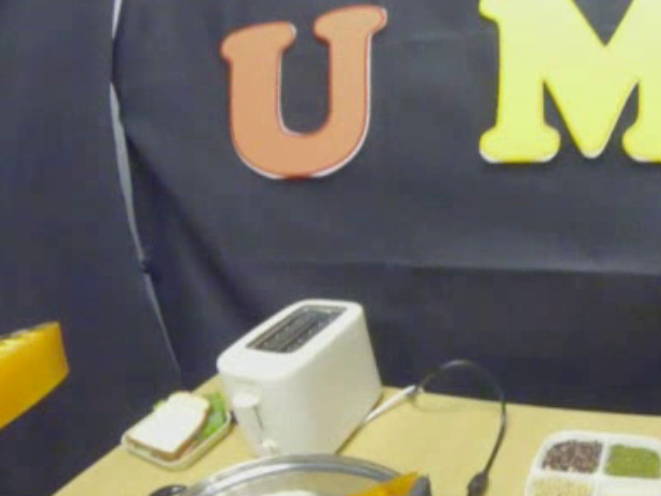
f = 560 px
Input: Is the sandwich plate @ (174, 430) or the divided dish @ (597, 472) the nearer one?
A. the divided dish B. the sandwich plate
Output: A
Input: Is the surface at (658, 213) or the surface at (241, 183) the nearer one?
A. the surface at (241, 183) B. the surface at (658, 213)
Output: B
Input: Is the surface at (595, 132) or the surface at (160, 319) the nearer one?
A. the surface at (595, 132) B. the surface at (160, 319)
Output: A
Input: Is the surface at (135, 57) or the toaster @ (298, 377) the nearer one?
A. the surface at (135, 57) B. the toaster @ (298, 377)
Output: B
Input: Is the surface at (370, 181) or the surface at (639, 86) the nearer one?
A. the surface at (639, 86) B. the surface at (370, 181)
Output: A
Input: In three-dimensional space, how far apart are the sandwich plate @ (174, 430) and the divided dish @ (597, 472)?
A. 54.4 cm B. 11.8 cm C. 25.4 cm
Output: A
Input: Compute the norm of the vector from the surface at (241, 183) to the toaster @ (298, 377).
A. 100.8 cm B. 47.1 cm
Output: B
